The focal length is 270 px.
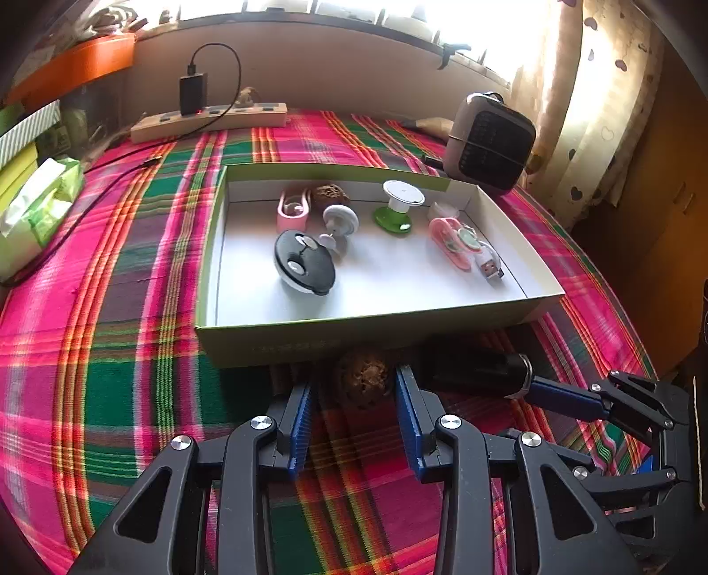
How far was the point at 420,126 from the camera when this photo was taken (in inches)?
18.27

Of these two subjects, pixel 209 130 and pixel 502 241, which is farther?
pixel 209 130

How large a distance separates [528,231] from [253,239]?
1.082 ft

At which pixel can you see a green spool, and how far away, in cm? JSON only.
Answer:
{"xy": [398, 208], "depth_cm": 19.9}

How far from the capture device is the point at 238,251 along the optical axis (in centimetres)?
16.5

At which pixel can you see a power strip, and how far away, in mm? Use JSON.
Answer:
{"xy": [204, 117], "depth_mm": 283}

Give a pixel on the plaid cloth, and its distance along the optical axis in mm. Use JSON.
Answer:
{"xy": [132, 354], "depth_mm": 109}

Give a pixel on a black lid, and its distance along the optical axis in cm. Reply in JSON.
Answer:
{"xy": [302, 265], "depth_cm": 14.3}

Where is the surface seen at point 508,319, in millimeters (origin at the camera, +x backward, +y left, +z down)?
(-161, -104, 13)

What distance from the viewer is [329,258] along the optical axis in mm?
164

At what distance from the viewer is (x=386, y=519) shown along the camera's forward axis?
0.301ft

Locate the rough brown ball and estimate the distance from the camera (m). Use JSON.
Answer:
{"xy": [362, 381], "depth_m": 0.109}

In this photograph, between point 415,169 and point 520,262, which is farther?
point 415,169

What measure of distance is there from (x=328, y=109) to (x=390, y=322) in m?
0.540

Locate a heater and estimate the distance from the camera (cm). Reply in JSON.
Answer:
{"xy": [490, 141], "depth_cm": 27.1}

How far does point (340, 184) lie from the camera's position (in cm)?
21.2

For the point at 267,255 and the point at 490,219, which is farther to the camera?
the point at 490,219

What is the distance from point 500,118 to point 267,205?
29.7 centimetres

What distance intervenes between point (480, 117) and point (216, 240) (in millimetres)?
320

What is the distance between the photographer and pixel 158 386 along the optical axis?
4.11 inches

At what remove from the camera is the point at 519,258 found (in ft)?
0.683

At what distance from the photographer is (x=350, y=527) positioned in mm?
87

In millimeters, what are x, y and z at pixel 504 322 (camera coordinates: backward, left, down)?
(-162, -101, 14)
